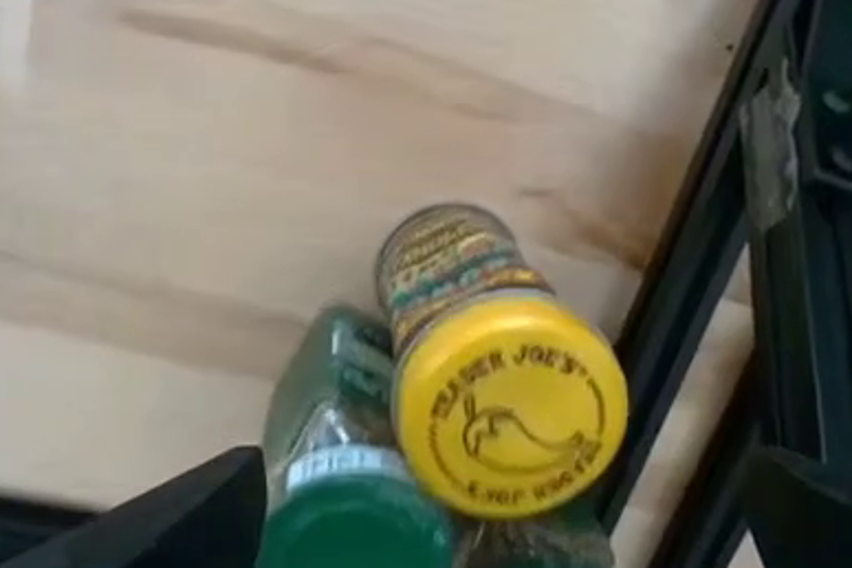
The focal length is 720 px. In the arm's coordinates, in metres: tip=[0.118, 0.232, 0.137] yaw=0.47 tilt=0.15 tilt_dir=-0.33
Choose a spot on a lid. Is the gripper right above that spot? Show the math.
Lid: at (359, 542)
Where the gripper would land: (483, 362)
Error right in the picture ≈ -0.026 m
Error up in the picture ≈ -0.043 m
Picture right, in the arm's axes = (cos(yaw), sin(yaw)) = (cos(0.47), sin(0.47)) = (0.892, 0.453)
Picture up, in the arm's axes = (-sin(yaw), cos(yaw)) = (-0.453, 0.892)
Move = error right × picture right + error up × picture up = -0.026 × (0.892, 0.453) + (-0.043) × (-0.453, 0.892) = (-0.004, -0.050) m
Goal = tip + move = (0.118, 0.232) + (-0.004, -0.050) = (0.114, 0.182) m
Length of the move = √((-0.004)² + (-0.050)²) = 0.050 m
Lined up (within 0.02 m)? 0.050 ≥ 0.02, so no
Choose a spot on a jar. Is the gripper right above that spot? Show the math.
Jar: at (507, 379)
Where the gripper would land: (483, 362)
Error right in the picture ≈ 0.005 m
Error up in the picture ≈ -0.004 m
Picture right, in the arm's axes = (cos(yaw), sin(yaw)) = (cos(0.47), sin(0.47)) = (0.892, 0.453)
Picture up, in the arm's axes = (-sin(yaw), cos(yaw)) = (-0.453, 0.892)
Move = error right × picture right + error up × picture up = 0.005 × (0.892, 0.453) + (-0.004) × (-0.453, 0.892) = (0.006, -0.001) m
Goal = tip + move = (0.118, 0.232) + (0.006, -0.001) = (0.124, 0.231) m
Length of the move = √(0.006² + (-0.001)²) = 0.006 m
Lined up (within 0.02 m)? 0.006 < 0.02, so yes
